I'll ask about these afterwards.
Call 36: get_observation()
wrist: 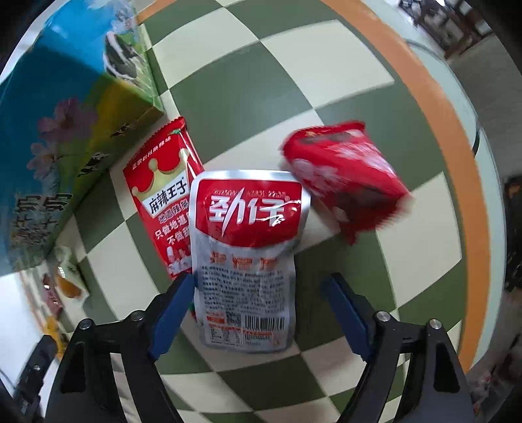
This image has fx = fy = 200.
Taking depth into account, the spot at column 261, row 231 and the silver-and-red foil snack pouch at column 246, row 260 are 1.9 cm apart.
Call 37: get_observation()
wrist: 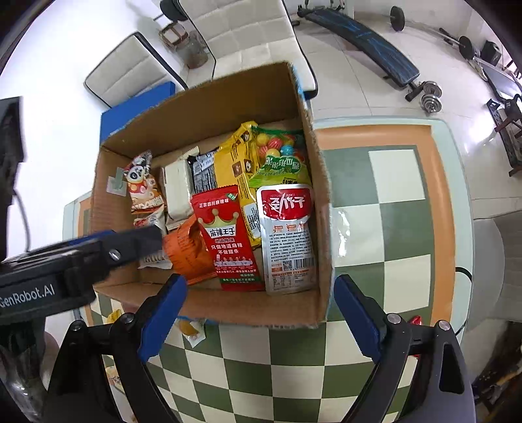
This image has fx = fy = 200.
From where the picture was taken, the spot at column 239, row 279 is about 24.7 cm away.
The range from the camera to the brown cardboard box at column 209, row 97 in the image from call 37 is 21.3 cm.
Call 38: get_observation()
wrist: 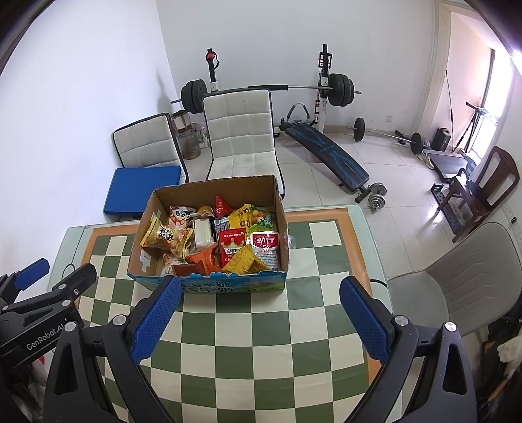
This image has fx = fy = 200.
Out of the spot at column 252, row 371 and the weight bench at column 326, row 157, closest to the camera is the spot at column 252, row 371.
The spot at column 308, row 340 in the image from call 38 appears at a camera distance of 35.6 cm.
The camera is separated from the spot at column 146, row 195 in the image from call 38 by 94.0 cm.
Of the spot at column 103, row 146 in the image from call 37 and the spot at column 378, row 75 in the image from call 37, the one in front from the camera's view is the spot at column 103, row 146 in the image from call 37.
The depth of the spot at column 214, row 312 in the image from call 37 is 16.7 cm.
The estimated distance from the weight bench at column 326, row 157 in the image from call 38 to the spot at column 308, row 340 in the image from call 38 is 153.1 cm.
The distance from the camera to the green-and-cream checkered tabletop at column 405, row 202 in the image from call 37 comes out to 21.5 cm.
